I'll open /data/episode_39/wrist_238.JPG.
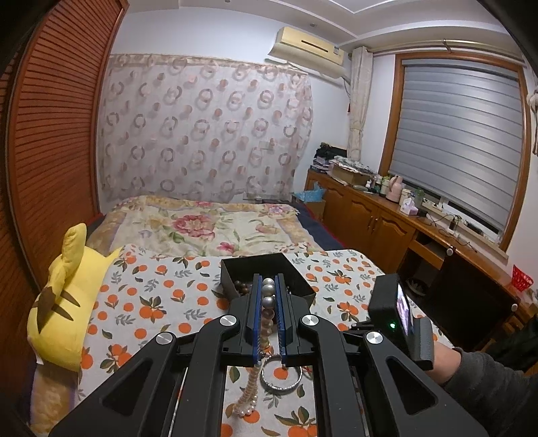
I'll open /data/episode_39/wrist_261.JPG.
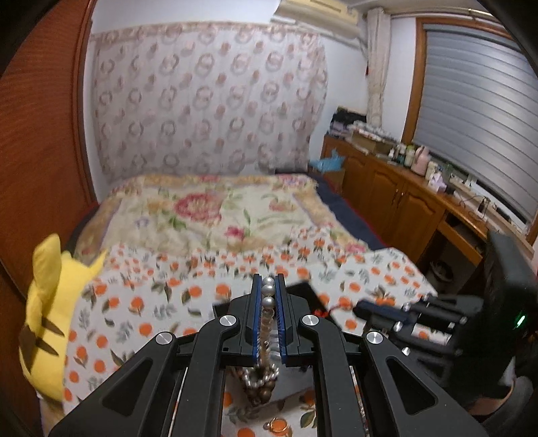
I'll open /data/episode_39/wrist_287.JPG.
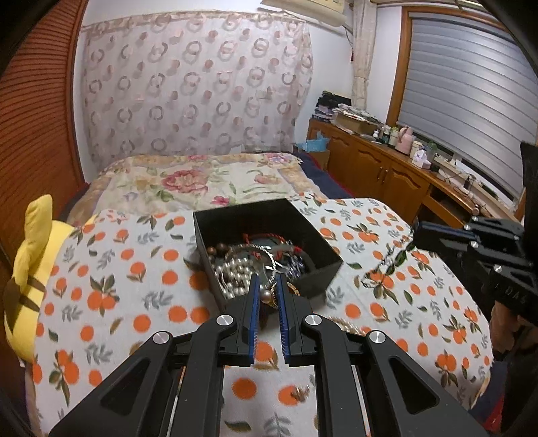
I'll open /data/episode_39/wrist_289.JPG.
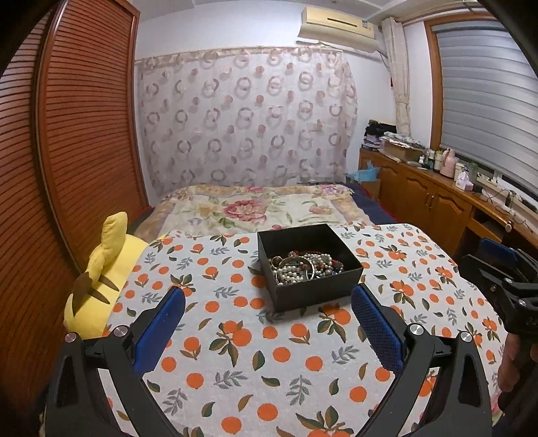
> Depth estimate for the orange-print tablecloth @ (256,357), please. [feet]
about 0.7 ft
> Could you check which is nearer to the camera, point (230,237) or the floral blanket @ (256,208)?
point (230,237)
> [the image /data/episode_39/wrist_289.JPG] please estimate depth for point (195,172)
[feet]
about 6.7 ft
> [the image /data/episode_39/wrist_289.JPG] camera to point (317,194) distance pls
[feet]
about 4.6 ft
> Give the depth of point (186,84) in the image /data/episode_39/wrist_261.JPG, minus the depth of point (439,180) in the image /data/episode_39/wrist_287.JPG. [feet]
1.2 ft
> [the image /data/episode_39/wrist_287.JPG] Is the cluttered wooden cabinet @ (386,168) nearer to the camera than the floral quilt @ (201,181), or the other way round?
the floral quilt
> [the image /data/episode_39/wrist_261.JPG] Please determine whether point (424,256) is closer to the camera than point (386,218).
yes
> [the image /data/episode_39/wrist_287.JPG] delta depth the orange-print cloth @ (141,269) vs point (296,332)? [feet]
about 0.5 ft
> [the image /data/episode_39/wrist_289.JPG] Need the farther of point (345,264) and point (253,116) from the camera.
point (253,116)
